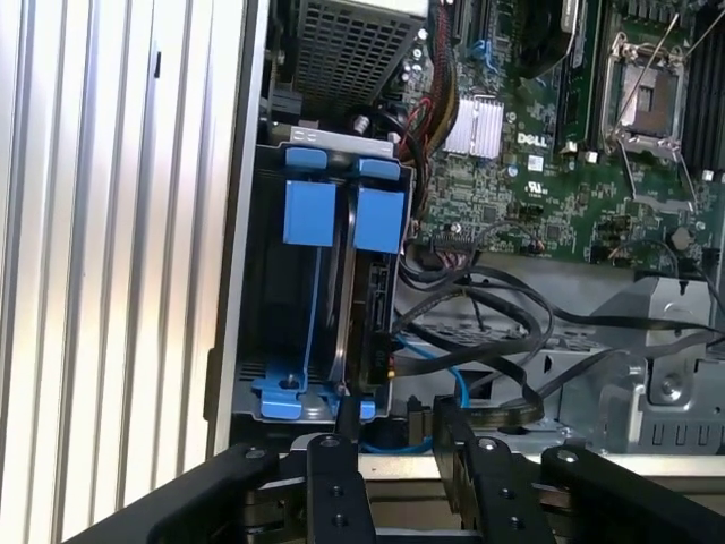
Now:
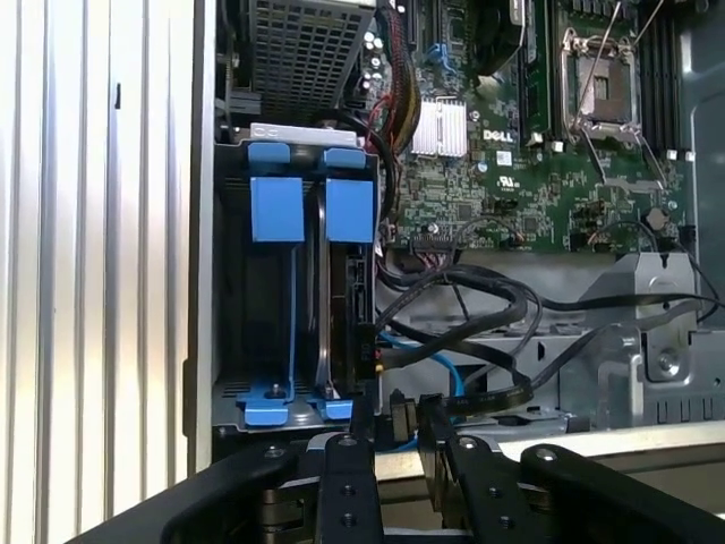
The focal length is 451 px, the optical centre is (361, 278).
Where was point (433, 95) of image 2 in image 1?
[471, 93]
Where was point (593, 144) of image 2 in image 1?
[627, 157]
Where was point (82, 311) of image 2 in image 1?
[109, 275]
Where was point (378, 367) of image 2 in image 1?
[391, 373]
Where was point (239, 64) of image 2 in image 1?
[284, 60]
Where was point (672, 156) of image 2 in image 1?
[707, 177]
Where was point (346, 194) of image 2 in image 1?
[377, 204]
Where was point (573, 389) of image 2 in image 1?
[574, 404]
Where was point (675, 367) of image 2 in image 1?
[677, 393]
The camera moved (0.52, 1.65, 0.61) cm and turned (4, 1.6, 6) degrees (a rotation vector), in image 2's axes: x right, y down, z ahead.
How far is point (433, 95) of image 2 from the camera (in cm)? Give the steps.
Same point in image 1: (471, 93)
Lens distortion: small
Corrected for the turn = (471, 93) rotated by (-4, -1.6, -6) degrees = (437, 120)
Disparity in y = 120 - 95 = 25 px
Pixels from centre = 120 - 278 = -158 px
Depth = (focal length × move down - pixels from centre × move ahead) / disparity = (451 × 1.65 - (-158) × 0.61) / 25 = (744.15 - (-96.38)) / 25 = 840.53 / 25 = 33.6 cm
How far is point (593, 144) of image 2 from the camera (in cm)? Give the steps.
Same point in image 1: (627, 157)
Lens distortion: small
Corrected for the turn = (627, 157) rotated by (-4, -1.6, -6) degrees = (594, 166)
Disparity in y = 166 - 144 = 22 px
Pixels from centre = 166 - 278 = -112 px
Depth = (focal length × move down - pixels from centre × move ahead) / disparity = (451 × 1.65 - (-112) × 0.61) / 22 = (744.15 - (-68.32)) / 22 = 812.47 / 22 = 36.9 cm
